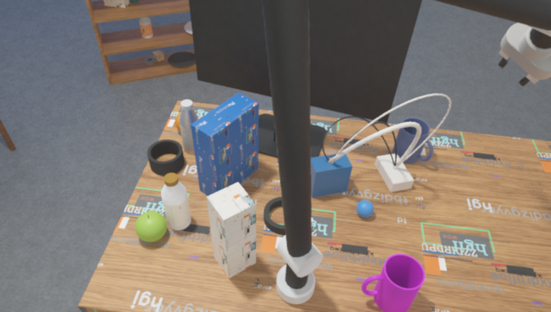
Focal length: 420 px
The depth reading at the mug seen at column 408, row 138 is 45.1 inches.
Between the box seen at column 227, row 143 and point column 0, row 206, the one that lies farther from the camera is point column 0, row 206.
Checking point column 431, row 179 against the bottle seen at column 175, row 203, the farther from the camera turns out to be point column 431, row 179.
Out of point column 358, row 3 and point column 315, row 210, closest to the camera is point column 358, row 3.
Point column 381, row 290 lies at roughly 34.0 inches from the camera.
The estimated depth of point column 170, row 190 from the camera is 36.7 inches.
